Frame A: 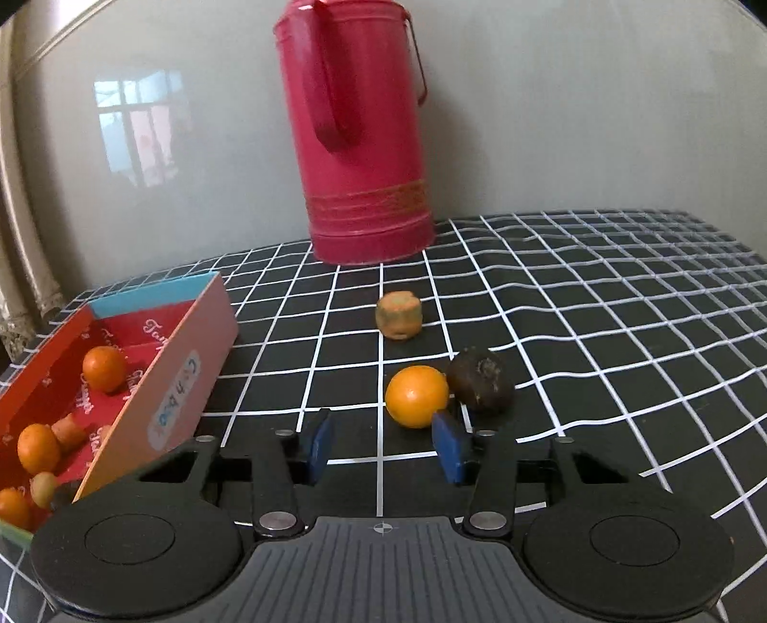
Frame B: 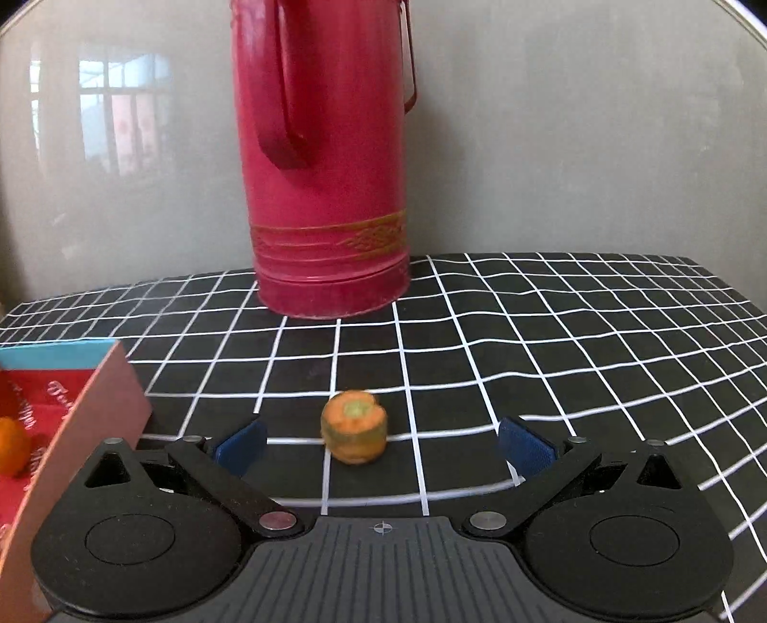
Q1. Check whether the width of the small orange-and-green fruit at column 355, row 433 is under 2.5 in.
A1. yes

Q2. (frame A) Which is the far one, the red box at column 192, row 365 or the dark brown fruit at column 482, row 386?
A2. Comparing the red box at column 192, row 365 with the dark brown fruit at column 482, row 386, the object at greater depth is the red box.

